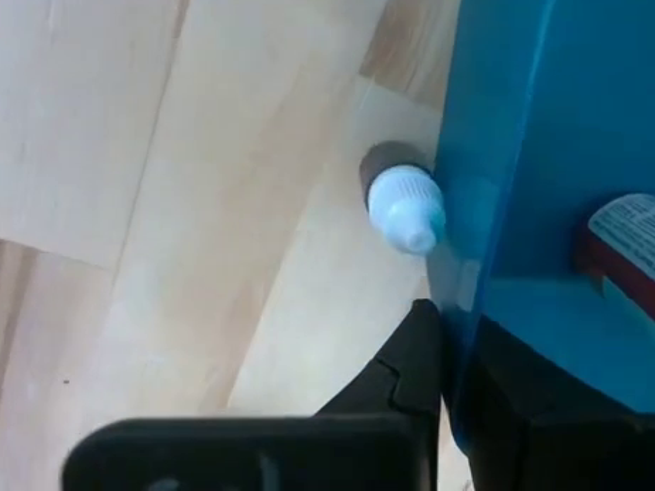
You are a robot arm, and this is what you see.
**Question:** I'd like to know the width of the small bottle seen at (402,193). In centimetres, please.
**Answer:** 1.9

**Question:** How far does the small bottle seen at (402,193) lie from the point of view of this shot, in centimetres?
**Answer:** 11.3

